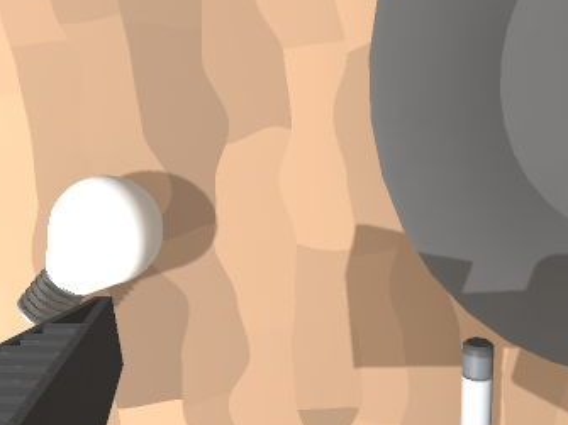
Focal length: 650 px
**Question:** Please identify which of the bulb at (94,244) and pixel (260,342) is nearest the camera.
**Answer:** the bulb at (94,244)

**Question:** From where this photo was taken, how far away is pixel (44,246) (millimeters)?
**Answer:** 193 mm

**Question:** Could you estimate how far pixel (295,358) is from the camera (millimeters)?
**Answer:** 205 mm

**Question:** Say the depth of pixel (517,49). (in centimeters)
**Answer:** 18.4 cm

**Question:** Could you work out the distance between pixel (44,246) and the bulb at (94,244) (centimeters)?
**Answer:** 3.8 cm

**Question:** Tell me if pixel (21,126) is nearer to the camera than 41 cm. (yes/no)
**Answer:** yes

